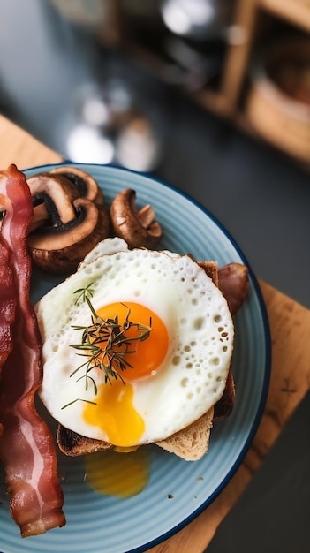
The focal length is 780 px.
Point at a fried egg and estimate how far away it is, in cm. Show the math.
Location: (144, 364)
Edge pixels: (79, 433), (188, 256)
Size in pixels = sqrt((188 - 79)^2 + (433 - 256)^2) = 208 px
Physical size ≈ 11.0 cm
Distance = focal length * physical size / size in pixels = 780 * 11.0 / 208 = 41.2 cm
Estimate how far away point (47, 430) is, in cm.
41.2
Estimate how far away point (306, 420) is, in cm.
57.2
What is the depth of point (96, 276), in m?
0.433
